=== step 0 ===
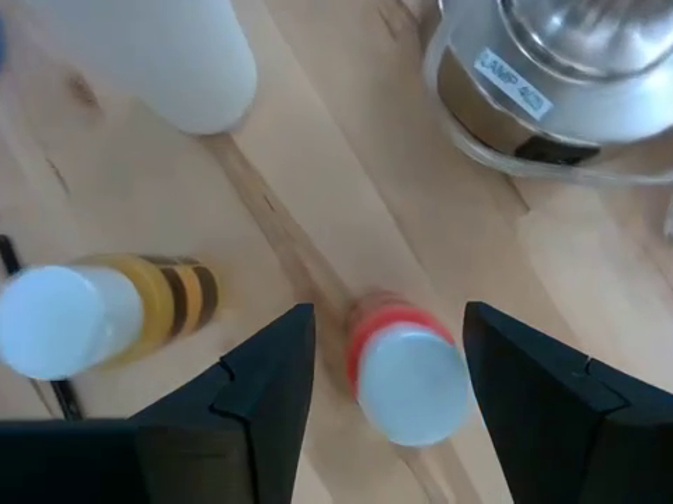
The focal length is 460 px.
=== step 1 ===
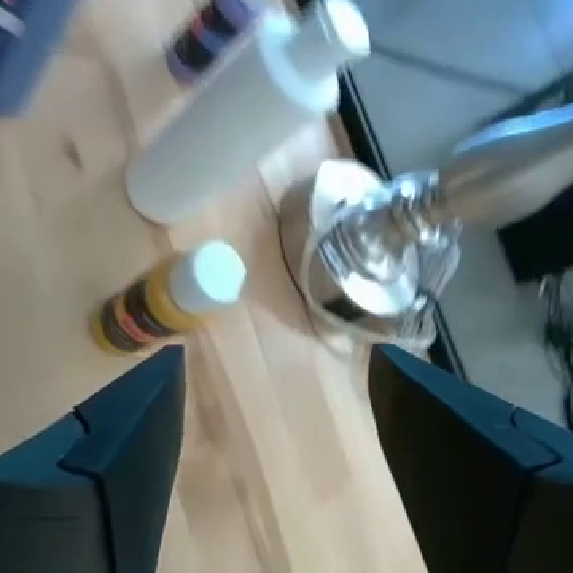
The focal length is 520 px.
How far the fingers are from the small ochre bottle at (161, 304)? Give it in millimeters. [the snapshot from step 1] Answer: From the fingertips, the distance to the small ochre bottle at (161, 304) comes to 124 millimetres.
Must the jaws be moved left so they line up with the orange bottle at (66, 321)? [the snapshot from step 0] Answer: yes
